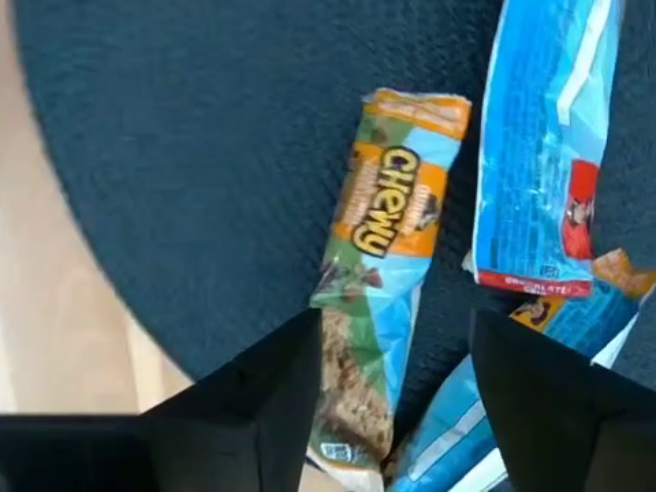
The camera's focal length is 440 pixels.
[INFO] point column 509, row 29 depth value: 12.0 cm
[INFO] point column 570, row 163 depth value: 12.3 cm
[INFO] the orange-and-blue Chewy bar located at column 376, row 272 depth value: 12.9 cm
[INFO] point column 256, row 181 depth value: 15.0 cm
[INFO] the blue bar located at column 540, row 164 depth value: 12.2 cm
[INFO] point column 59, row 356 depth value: 16.8 cm
